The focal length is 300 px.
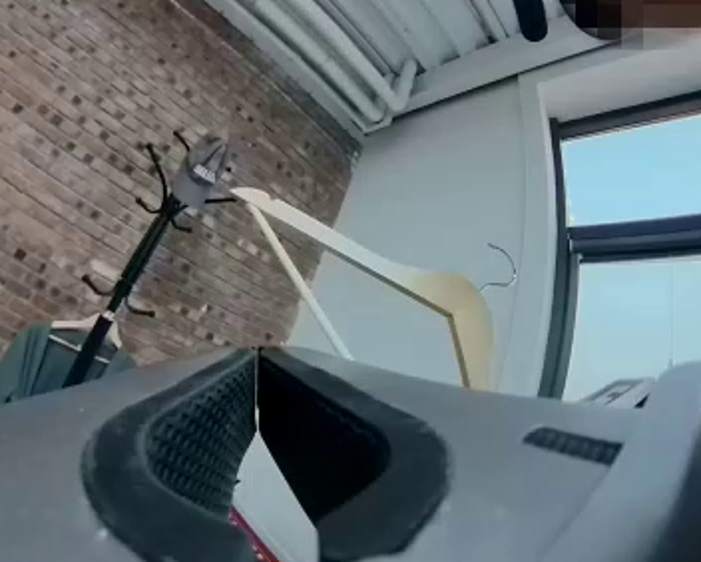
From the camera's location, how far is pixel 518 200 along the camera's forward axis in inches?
47.00

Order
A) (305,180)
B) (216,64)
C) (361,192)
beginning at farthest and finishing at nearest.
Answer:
(361,192), (305,180), (216,64)

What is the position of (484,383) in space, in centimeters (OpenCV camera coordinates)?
(12.3, 9.5, 28.4)

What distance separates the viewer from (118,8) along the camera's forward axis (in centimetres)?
70.0

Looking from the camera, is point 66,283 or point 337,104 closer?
point 66,283

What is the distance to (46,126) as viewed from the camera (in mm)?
642

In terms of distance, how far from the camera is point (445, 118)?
158.4 cm

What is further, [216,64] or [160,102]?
[216,64]

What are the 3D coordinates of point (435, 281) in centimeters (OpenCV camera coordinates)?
(8.3, 0.2, 30.8)

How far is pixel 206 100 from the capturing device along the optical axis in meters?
1.12

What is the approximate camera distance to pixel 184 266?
1.17 metres

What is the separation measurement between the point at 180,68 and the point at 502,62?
5.311 feet

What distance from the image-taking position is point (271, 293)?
5.043 ft

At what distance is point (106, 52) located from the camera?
72.8cm

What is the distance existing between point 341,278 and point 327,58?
3.798ft

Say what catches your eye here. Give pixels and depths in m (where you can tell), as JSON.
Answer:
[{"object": "rack", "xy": [138, 260], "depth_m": 0.795}, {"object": "hanger", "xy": [383, 272]}]

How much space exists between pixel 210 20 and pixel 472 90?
4.997 ft

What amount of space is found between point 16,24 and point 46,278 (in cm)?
110.4
